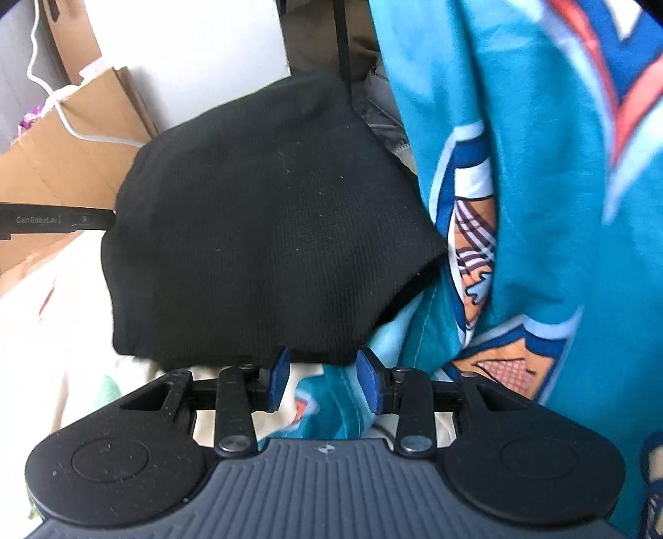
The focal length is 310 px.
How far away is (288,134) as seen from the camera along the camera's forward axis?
0.263 meters

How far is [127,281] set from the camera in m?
0.219

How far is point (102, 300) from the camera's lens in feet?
0.904

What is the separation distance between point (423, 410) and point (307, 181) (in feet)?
0.644

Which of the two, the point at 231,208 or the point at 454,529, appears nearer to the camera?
the point at 454,529

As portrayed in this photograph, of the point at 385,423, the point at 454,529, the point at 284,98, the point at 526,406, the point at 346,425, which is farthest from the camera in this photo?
the point at 284,98

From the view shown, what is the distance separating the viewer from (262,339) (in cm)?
18.4

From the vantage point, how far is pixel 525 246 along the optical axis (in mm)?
111

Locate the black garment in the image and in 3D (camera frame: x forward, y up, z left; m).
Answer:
[265,224], at (0.211, 0.040, 0.044)

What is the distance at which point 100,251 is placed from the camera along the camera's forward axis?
22.6cm

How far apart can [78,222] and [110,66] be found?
9.80 inches

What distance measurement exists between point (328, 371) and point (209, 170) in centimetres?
19.3

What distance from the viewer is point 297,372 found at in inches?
8.18

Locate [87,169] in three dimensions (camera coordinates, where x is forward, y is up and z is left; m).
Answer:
(0.333, 0.167, 0.360)

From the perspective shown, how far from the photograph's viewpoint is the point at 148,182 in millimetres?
254

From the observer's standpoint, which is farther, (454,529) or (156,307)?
(156,307)

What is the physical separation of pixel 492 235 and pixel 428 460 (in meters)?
0.114

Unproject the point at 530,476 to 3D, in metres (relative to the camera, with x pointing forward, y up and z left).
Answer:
(0.041, -0.037, -0.039)
